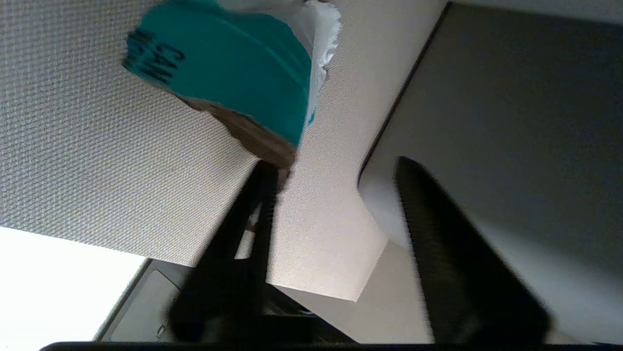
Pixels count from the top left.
How far from the camera would you say the spot at pixel column 64, row 131 is? No need to be exact.
13 centimetres.

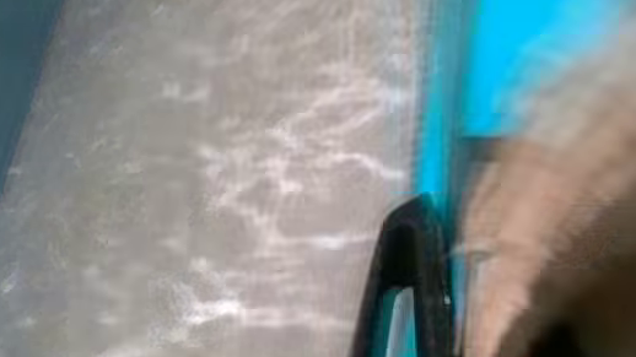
How far from the camera would you say the spot at pixel column 228, row 120 is? No need to be exact.
31 centimetres.

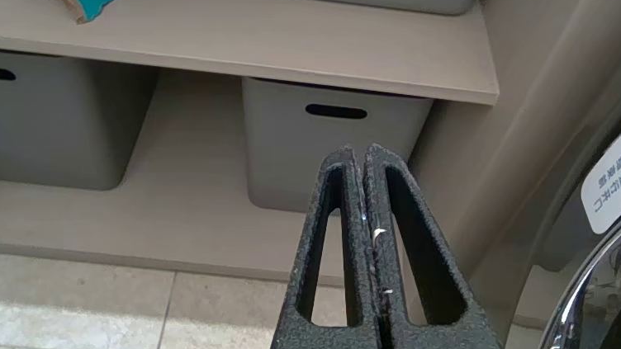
How far from the camera would you say the spot at pixel column 73, row 31 is? No need to be exact.
54 centimetres.

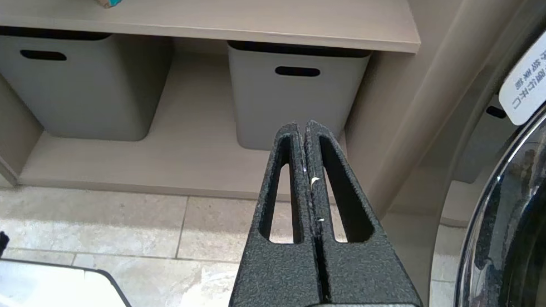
How far from the camera would you say the spot at pixel column 512, row 143 is? No need to be exact.
27 centimetres.

